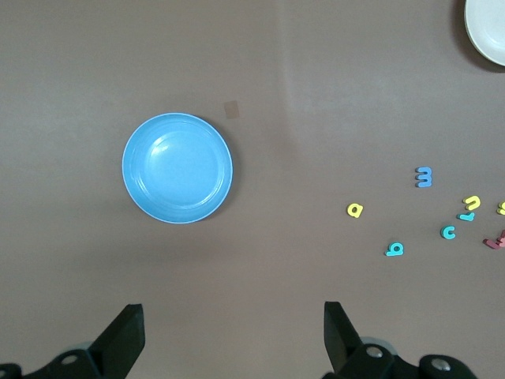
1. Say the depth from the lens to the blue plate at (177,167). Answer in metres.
0.563 m
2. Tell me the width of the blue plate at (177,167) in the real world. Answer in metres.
0.196 m
